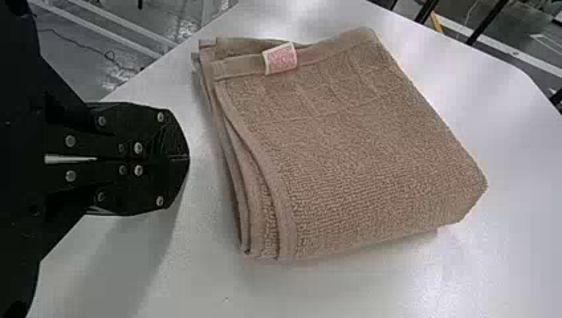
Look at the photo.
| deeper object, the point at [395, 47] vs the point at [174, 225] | the point at [395, 47] |
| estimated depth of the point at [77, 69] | 56.3 in |
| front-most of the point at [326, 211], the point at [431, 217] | the point at [326, 211] |
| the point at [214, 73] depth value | 9.9 in |
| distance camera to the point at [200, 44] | 11.0 in |
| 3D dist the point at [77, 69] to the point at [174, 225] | 65.6 in |
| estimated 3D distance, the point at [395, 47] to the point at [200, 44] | 13.6 in |
